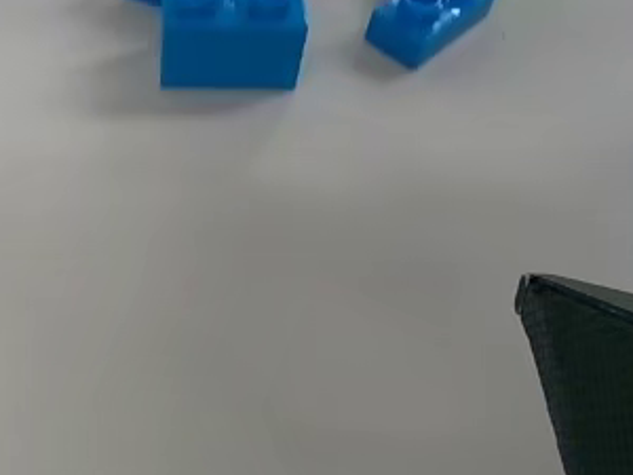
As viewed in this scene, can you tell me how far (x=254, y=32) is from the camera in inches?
7.08

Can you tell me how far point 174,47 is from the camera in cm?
18.1

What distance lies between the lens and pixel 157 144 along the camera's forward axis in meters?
0.171

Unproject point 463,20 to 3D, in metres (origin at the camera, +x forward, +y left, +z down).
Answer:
(0.211, -0.035, -0.053)

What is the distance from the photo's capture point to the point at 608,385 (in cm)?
8.8

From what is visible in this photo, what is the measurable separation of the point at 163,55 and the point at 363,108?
0.046 metres

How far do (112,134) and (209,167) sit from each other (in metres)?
0.022

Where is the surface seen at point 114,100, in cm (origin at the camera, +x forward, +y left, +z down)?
(17.7, 4.4, -3.0)

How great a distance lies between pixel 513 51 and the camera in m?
0.201

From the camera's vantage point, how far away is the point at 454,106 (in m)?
0.188

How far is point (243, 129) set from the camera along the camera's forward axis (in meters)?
0.178

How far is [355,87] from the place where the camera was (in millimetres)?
189

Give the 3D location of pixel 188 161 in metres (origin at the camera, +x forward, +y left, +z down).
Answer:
(0.170, 0.026, -0.016)

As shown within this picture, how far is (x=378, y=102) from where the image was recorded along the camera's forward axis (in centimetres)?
18.7
